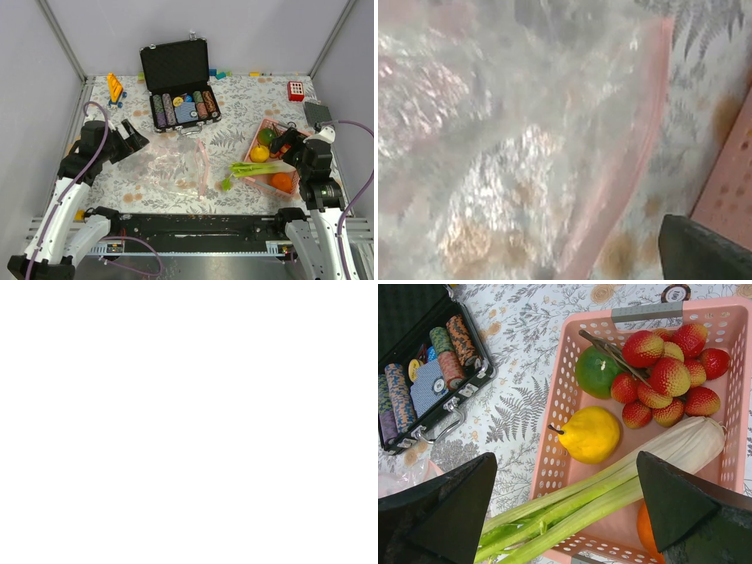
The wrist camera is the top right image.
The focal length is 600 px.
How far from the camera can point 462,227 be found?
0.39 metres

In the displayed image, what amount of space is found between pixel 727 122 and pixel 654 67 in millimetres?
116

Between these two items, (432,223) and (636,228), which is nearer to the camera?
(432,223)

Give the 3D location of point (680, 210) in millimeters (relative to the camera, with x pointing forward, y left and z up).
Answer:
(541, -98, -62)

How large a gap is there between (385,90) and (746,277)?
27.8 centimetres

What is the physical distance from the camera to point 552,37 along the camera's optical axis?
42.4 cm

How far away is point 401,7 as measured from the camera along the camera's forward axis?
34.5 centimetres

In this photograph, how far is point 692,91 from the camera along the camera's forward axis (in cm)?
53.5

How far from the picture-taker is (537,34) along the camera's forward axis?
414 mm

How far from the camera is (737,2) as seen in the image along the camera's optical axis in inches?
22.25

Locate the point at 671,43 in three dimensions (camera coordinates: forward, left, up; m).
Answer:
(0.508, -0.085, 0.078)

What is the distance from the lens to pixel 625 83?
1.566 ft

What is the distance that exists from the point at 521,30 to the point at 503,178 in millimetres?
101

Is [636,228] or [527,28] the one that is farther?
[636,228]

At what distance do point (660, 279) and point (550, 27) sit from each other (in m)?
0.24

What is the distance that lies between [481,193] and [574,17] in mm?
144

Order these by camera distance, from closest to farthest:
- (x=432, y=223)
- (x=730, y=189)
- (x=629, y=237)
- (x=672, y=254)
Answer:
(x=672, y=254) < (x=432, y=223) < (x=629, y=237) < (x=730, y=189)

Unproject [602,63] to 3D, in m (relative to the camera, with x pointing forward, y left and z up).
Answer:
(0.460, -0.027, 0.057)

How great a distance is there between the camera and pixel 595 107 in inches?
18.04

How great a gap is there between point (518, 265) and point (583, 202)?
0.235ft

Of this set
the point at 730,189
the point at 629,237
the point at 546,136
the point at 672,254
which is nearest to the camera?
the point at 672,254

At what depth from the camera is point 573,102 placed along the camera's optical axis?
0.44m

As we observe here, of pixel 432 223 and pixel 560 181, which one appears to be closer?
pixel 432 223
